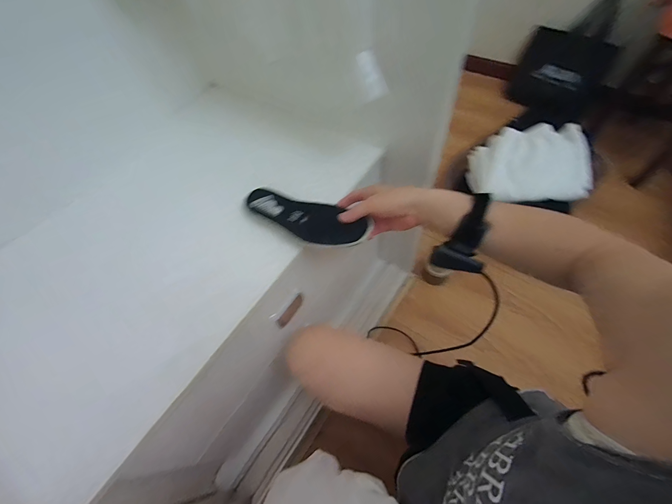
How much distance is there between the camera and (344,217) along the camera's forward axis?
1.533 feet

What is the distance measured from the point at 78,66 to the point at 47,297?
0.37m

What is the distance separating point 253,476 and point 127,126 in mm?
803

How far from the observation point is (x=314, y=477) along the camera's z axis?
46.4 cm

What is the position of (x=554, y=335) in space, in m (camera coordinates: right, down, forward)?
(0.640, 0.243, 0.896)

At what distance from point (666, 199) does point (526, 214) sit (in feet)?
3.48

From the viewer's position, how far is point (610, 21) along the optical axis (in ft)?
3.85

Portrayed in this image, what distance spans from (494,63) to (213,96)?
1.48 metres

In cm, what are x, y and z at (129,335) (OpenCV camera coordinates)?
(-30.6, 12.3, 45.4)

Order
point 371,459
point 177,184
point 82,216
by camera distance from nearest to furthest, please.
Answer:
1. point 82,216
2. point 177,184
3. point 371,459

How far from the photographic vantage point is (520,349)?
90.5cm

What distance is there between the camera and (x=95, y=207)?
0.48 meters

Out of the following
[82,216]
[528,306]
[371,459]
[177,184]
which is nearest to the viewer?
[82,216]

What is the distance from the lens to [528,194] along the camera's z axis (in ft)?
3.07

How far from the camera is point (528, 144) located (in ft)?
3.13

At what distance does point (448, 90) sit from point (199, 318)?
0.55 metres

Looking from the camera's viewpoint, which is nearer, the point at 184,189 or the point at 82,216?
the point at 82,216

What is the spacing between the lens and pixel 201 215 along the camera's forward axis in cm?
58.1

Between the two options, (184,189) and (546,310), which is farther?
(546,310)

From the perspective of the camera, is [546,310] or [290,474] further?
[546,310]

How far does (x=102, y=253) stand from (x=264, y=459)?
0.61 m

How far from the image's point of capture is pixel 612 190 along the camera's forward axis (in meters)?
1.09

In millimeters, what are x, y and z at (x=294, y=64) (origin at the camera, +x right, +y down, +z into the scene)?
(-69, -310, 505)
